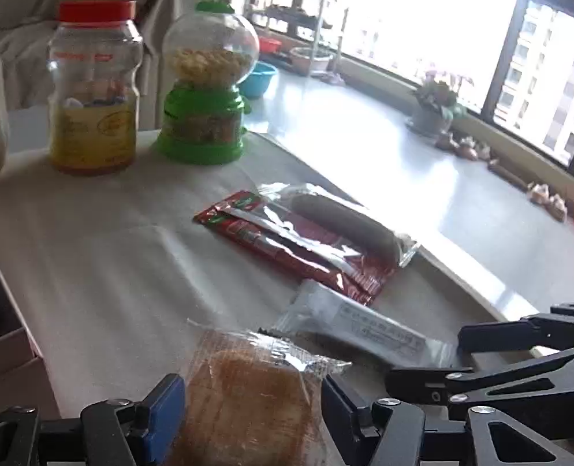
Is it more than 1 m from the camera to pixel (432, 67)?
yes
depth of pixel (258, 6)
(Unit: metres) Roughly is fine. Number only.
3.4
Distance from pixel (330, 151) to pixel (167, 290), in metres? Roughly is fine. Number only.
1.8
